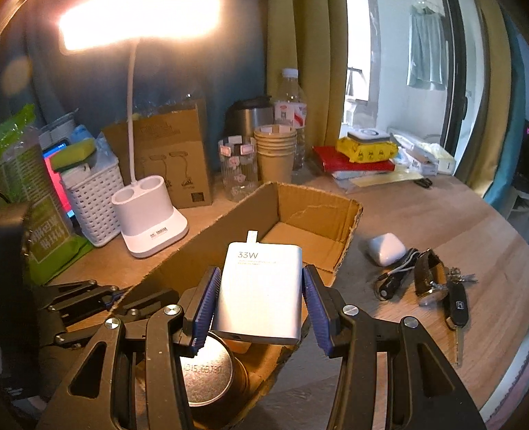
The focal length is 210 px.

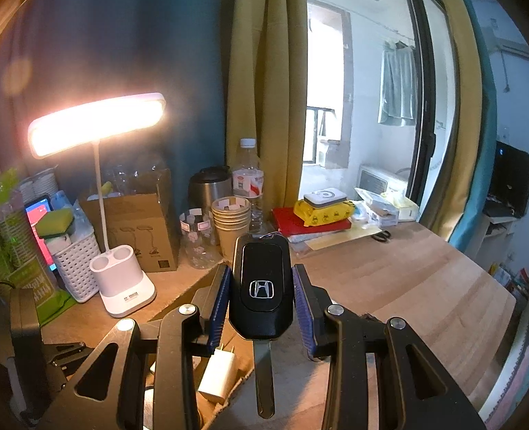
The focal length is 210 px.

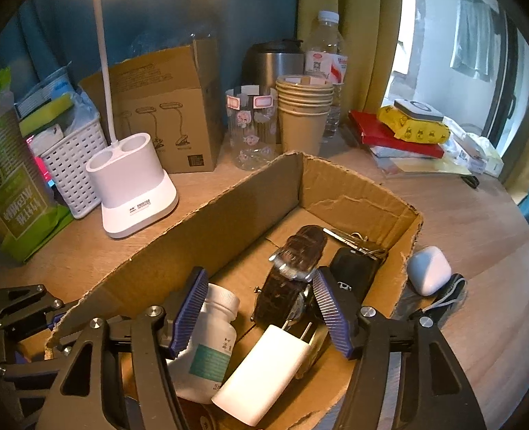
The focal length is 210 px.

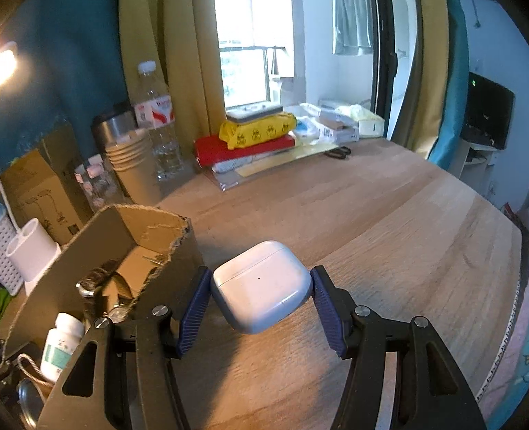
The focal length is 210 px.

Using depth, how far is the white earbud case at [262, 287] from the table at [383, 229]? 20.0 centimeters
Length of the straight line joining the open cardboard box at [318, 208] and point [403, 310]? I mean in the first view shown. 16.8 centimeters
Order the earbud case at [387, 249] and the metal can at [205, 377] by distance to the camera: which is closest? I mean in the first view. the metal can
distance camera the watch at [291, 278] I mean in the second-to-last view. 10.7 centimeters
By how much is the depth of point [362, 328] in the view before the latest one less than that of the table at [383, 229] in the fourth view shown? 16.6 centimeters
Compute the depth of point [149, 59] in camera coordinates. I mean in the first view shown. 27.2 centimeters
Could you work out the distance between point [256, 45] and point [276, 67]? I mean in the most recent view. 33.1 centimeters
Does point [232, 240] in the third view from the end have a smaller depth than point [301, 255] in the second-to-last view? nope
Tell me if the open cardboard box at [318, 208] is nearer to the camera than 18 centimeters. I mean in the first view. nope
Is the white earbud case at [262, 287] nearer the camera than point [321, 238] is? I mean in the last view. yep
